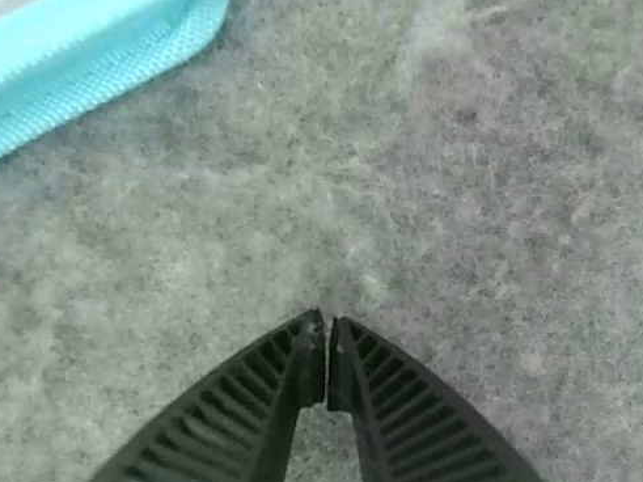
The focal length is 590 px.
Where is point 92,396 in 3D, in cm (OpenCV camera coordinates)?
(-4.9, 3.3, 13.1)

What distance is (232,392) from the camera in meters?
0.104

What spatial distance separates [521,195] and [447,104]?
0.028 meters

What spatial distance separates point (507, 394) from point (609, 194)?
0.176 feet

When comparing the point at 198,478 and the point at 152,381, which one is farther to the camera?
the point at 152,381

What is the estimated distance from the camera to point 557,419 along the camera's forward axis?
135mm

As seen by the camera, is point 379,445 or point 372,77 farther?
point 372,77

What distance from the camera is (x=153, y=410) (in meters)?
0.130

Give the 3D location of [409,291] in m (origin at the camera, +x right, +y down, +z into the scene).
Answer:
(0.020, 0.012, 0.135)

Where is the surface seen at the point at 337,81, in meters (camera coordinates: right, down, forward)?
(0.004, -0.037, 0.139)

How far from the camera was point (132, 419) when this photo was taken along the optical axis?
5.13 inches

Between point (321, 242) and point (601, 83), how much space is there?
0.079 metres

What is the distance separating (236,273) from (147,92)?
1.80 inches

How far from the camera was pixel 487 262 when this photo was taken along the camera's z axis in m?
0.137

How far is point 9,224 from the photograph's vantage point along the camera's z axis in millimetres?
133

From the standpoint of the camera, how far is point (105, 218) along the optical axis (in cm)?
13.4

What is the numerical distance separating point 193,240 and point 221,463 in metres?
0.058

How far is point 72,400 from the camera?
130 mm

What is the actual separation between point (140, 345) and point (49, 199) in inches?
1.48

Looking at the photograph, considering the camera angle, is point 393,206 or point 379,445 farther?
point 393,206

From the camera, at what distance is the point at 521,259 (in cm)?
13.7
